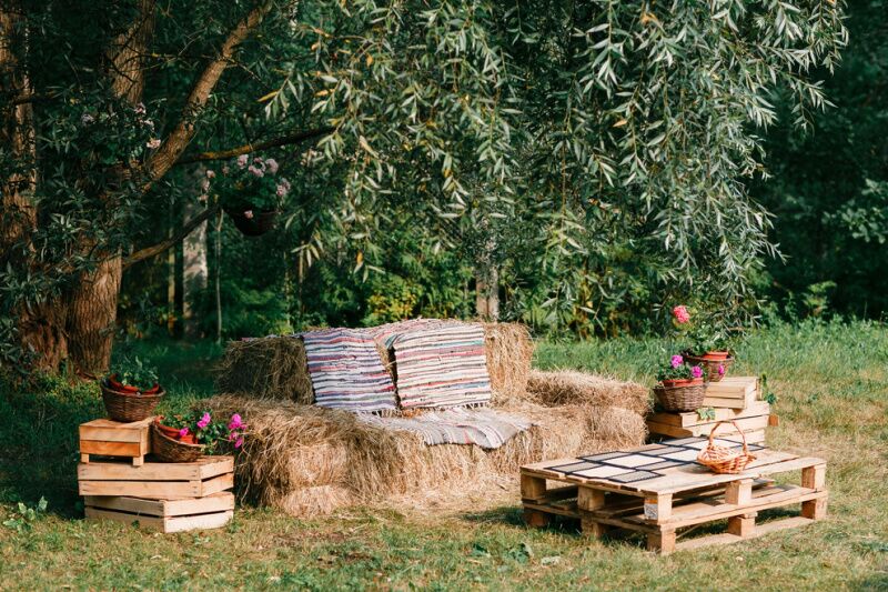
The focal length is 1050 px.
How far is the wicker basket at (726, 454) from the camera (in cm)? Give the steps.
Edges: (696, 457), (755, 457)
Physical size ≈ 32.5 cm
Apparent size = 755 - 696 = 59 px
Depth = focal length × physical size / apparent size = 1050 × 32.5 / 59 = 578.4 cm
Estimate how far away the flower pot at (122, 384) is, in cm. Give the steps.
Edges: (109, 375), (137, 392)
Physical size ≈ 19.9 cm
Apparent size = √((137 - 109)² + (392 - 375)²) = 33 px
Depth = focal length × physical size / apparent size = 1050 × 19.9 / 33 = 633.2 cm
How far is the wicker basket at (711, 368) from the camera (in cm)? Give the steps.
Edges: (685, 359), (732, 359)
Physical size ≈ 36.3 cm
Apparent size = 732 - 685 = 47 px
Depth = focal length × physical size / apparent size = 1050 × 36.3 / 47 = 811.0 cm
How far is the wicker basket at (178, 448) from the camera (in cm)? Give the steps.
Edges: (150, 435), (202, 456)
Physical size ≈ 32.8 cm
Apparent size = √((202 - 150)² + (456 - 435)²) = 56 px
Depth = focal length × physical size / apparent size = 1050 × 32.8 / 56 = 615.0 cm
